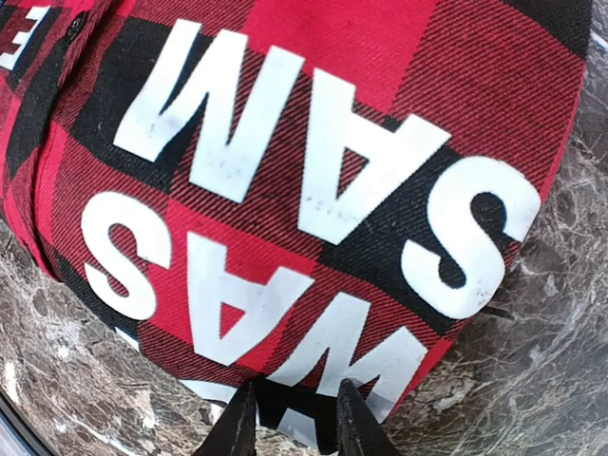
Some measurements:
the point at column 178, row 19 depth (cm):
6.7
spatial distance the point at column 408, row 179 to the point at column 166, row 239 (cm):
5.9
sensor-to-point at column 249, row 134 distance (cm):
7.0
